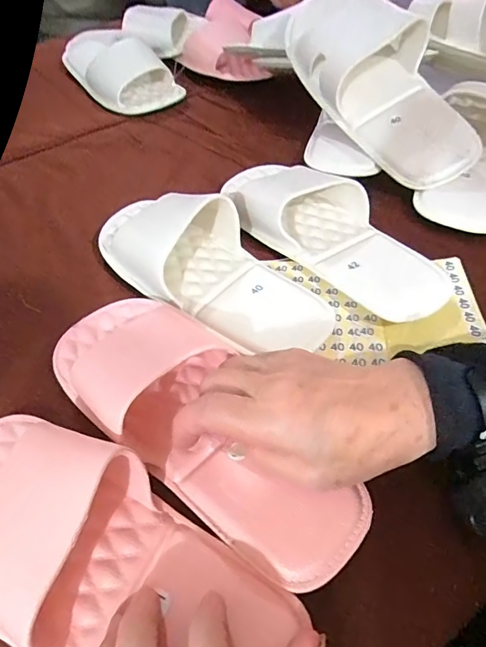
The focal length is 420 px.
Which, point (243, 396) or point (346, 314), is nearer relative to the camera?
point (243, 396)

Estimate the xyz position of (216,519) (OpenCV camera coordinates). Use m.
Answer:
(-0.015, 0.109, 0.236)

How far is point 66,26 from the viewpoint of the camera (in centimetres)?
198.2

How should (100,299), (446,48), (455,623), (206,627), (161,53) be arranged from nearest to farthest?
(206,627), (455,623), (100,299), (446,48), (161,53)

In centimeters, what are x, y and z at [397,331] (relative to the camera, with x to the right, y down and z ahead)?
(11.7, 0.6, 32.1)

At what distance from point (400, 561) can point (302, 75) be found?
48.9 centimetres

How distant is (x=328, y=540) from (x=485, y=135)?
497 millimetres

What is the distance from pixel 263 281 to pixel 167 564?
8.36 inches

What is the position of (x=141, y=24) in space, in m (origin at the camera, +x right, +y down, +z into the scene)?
(-0.159, -0.467, 0.660)

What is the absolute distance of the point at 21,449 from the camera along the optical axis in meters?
0.25

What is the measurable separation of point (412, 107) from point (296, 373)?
0.36 metres

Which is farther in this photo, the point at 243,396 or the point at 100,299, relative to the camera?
the point at 100,299

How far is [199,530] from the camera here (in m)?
0.23

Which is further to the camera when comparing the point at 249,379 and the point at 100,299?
the point at 100,299

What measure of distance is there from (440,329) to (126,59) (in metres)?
0.58

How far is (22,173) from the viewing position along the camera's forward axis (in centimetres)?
49.1

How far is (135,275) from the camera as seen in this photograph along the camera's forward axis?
35.7 cm

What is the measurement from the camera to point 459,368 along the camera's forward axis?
0.746ft

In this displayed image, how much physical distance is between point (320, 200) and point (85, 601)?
1.212ft

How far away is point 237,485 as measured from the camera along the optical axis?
9.55 inches

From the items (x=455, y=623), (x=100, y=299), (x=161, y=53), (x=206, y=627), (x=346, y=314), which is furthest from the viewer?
(x=161, y=53)

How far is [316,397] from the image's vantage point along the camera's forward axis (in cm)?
21.4

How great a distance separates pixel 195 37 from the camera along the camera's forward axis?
2.149 feet
